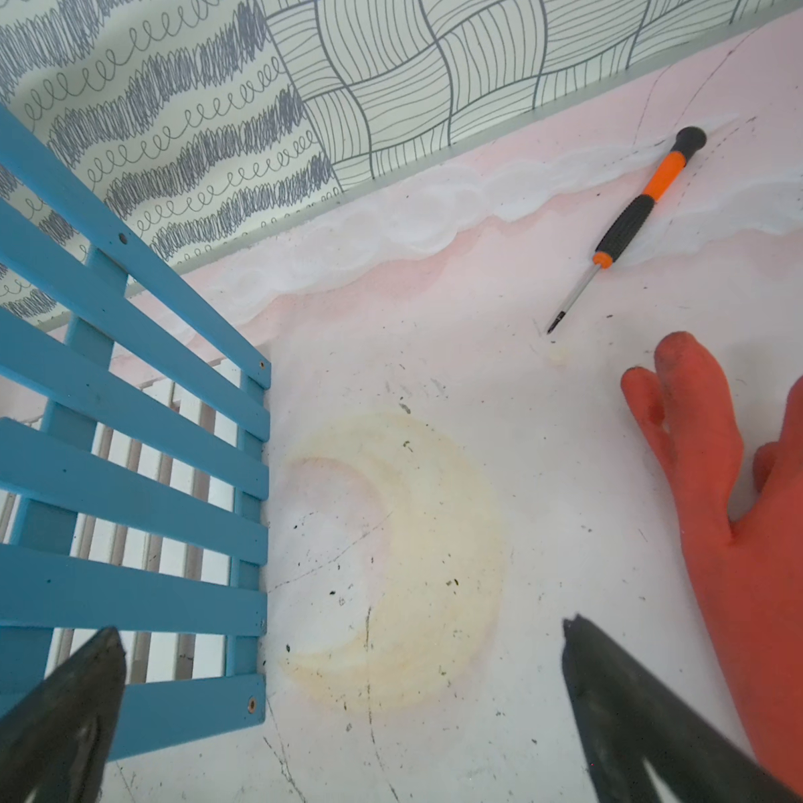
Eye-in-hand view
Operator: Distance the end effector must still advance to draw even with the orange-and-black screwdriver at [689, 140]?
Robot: 235 millimeters
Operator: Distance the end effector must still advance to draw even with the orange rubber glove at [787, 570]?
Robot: 56 millimeters
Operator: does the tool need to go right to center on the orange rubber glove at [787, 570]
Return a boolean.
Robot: true
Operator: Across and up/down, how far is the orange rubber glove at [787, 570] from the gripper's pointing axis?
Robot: 159 millimeters right; 36 millimeters down
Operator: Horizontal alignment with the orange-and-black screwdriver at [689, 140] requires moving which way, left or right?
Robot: right
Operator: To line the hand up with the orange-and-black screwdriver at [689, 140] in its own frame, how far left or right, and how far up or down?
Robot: 203 millimeters right; 94 millimeters up
